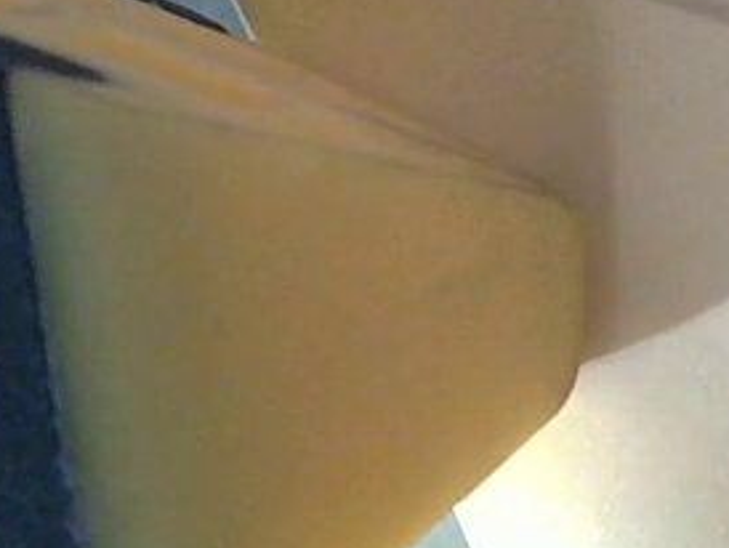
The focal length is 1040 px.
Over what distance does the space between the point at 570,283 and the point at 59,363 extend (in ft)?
0.12

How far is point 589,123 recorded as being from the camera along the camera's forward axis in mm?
72

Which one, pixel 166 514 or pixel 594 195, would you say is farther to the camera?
pixel 594 195

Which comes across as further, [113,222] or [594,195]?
[594,195]

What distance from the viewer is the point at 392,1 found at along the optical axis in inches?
3.24

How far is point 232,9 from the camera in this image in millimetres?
94

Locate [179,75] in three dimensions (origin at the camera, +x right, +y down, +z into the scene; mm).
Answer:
(-9, -10, 56)

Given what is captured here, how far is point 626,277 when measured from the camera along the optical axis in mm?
72

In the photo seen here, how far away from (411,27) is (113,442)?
4.5 cm

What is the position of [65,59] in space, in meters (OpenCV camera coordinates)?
(-0.013, -0.009, 0.048)

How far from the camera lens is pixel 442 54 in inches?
3.14

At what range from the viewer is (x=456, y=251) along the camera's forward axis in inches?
2.38

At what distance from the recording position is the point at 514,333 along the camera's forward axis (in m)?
0.07

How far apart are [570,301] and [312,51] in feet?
0.11

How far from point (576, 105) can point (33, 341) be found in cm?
4.2

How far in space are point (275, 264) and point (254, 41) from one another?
46 millimetres

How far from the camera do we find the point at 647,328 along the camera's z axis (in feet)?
0.24

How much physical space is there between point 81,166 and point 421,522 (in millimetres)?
30

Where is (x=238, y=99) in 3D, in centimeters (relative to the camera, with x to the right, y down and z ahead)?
(-0.6, -0.9, 5.5)

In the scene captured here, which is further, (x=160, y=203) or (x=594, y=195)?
(x=594, y=195)

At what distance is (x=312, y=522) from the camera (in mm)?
55
